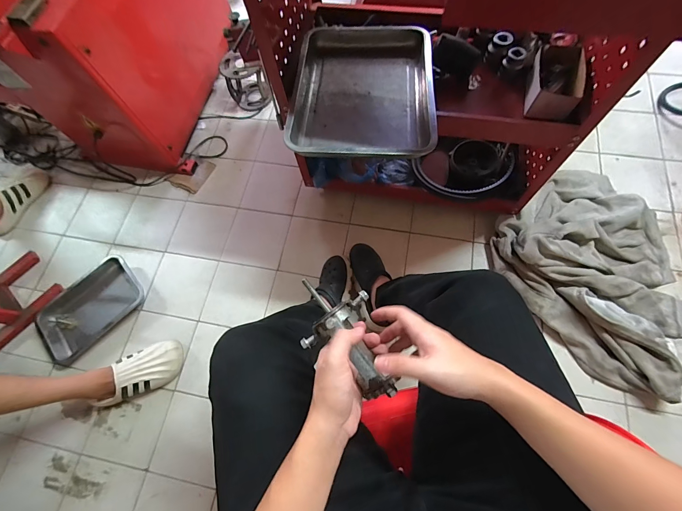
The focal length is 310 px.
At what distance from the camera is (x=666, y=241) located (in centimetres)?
90.1

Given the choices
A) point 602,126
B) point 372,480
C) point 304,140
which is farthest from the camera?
point 602,126

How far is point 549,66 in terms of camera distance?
663 millimetres

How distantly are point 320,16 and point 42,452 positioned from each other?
4.414ft

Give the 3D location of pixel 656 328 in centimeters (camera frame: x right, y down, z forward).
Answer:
(78.7, 18.2, 78.6)

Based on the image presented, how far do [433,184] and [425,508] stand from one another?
2.520ft

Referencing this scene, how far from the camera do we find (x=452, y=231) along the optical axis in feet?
3.235

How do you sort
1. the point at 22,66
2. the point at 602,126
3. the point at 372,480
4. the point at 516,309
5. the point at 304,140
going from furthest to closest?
the point at 602,126 > the point at 22,66 > the point at 304,140 > the point at 516,309 > the point at 372,480

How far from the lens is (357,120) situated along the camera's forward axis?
25.67 inches

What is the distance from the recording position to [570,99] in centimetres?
63.2

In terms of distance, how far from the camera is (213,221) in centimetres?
106.0

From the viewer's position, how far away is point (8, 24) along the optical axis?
66.4 cm

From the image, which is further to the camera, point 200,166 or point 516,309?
point 200,166

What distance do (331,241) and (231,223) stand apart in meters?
0.345

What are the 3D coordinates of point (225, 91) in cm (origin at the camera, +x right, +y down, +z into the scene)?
(-45.4, -64.2, 123.4)

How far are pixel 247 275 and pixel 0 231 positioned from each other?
86.4 cm

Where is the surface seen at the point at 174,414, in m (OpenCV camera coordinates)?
(-0.458, 0.438, 0.866)

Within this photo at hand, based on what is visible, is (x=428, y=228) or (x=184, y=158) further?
(x=184, y=158)

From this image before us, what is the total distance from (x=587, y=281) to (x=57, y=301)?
5.017 feet

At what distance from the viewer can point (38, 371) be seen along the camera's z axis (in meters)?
0.908

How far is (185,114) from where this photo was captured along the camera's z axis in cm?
117.8

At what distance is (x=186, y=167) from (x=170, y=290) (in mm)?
442

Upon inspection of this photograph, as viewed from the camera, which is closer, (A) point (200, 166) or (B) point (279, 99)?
(B) point (279, 99)
